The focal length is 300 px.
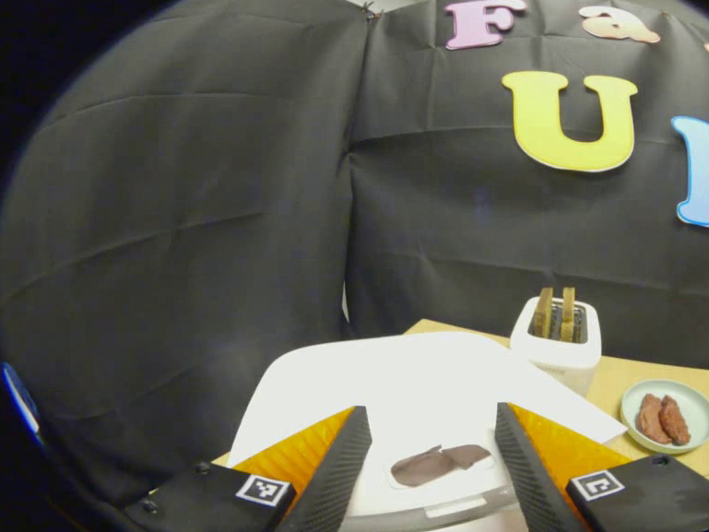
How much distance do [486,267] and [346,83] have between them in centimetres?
83.2

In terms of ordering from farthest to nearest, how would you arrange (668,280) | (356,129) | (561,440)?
1. (356,129)
2. (668,280)
3. (561,440)

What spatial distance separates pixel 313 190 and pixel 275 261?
10.35 inches

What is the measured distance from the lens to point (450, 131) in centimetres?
69.4

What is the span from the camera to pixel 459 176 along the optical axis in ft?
2.314

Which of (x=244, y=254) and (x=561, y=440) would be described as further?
(x=244, y=254)

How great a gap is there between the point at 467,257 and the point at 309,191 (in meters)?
0.508

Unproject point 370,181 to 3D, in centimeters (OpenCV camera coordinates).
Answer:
(3.9, -30.3, 89.5)

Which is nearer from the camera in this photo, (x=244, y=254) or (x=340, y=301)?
(x=244, y=254)

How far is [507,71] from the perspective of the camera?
0.551 metres

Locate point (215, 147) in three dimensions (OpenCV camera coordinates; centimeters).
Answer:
(-37.6, -34.3, 64.3)

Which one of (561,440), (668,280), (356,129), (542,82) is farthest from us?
(356,129)

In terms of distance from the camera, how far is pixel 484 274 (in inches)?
28.00

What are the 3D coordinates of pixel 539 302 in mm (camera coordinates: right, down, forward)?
(301, 67, 409)

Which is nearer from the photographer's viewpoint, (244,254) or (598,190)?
(598,190)

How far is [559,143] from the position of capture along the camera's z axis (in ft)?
1.686

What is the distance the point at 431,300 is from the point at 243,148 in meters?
0.722

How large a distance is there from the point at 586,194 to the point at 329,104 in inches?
31.58

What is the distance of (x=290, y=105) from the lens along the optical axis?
0.745 metres

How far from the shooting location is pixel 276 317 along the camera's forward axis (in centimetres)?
84.6

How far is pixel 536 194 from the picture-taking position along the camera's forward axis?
1.912ft

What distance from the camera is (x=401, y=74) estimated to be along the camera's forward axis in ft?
2.482

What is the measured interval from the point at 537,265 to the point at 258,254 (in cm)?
72.9
